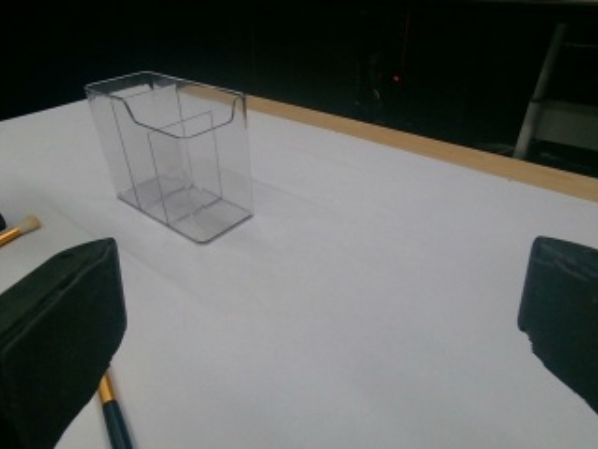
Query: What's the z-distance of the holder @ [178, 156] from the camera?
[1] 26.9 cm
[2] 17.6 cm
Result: 1
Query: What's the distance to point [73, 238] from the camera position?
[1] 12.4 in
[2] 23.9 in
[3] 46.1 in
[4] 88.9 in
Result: 1
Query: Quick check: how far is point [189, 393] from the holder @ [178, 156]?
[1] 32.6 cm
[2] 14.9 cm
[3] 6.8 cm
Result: 2
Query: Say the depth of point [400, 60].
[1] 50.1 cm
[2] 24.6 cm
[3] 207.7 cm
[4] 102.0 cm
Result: 3
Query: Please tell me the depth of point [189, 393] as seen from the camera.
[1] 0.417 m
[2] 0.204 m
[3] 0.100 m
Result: 2
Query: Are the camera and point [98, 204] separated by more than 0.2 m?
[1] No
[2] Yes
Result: 2
